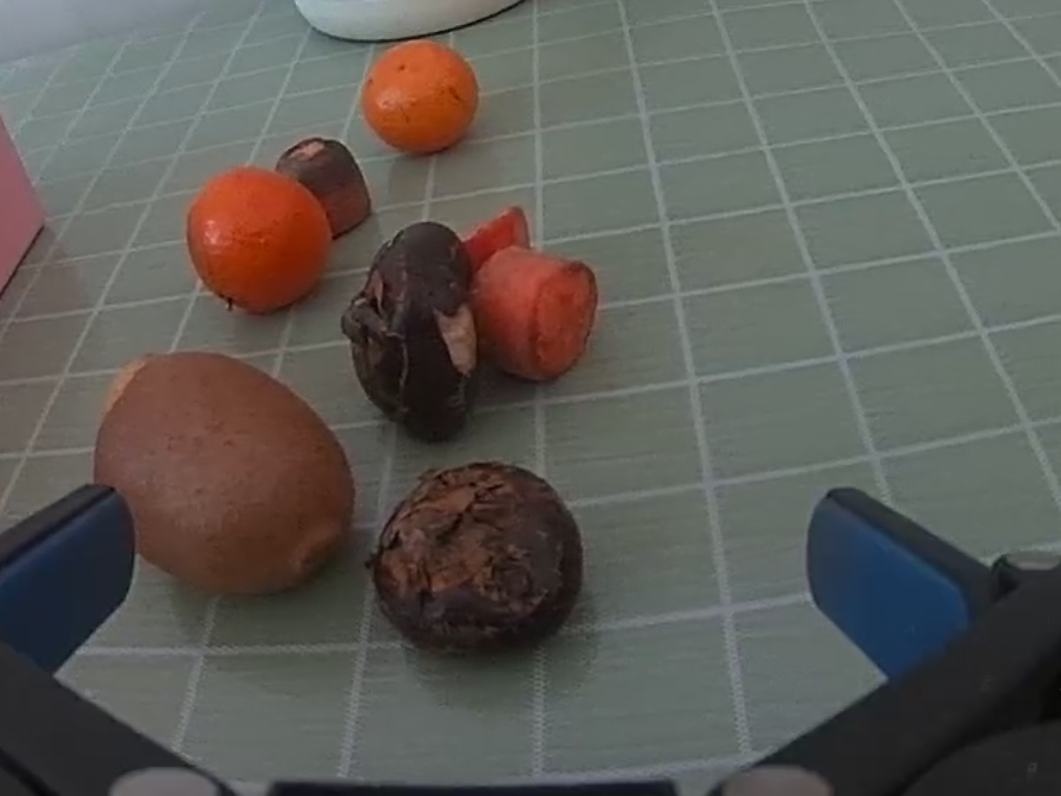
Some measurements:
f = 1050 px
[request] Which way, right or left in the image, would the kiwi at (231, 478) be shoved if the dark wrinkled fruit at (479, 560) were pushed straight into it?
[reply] left
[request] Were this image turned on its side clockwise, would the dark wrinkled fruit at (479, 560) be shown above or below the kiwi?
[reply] below
